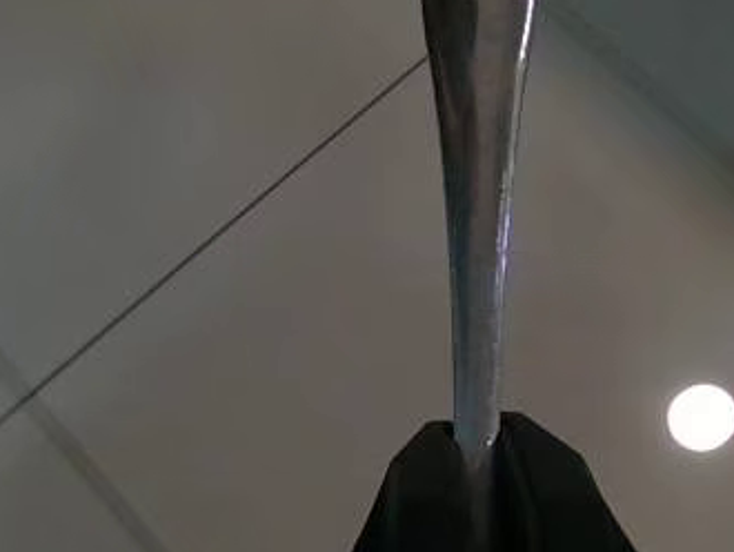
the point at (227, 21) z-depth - 89.2 cm
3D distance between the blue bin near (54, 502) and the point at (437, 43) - no blue bin visible
